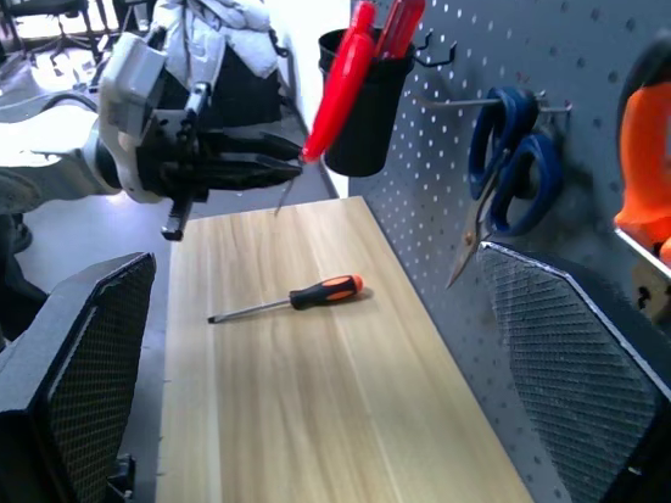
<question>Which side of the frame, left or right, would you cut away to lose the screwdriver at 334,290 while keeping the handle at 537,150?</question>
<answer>left</answer>
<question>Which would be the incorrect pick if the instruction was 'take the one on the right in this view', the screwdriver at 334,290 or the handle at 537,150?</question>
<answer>the screwdriver</answer>
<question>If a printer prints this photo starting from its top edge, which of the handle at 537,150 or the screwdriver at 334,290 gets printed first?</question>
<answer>the handle</answer>
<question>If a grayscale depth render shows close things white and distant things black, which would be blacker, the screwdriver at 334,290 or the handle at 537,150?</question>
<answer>the screwdriver</answer>
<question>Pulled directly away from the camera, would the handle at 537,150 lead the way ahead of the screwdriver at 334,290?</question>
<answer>no</answer>
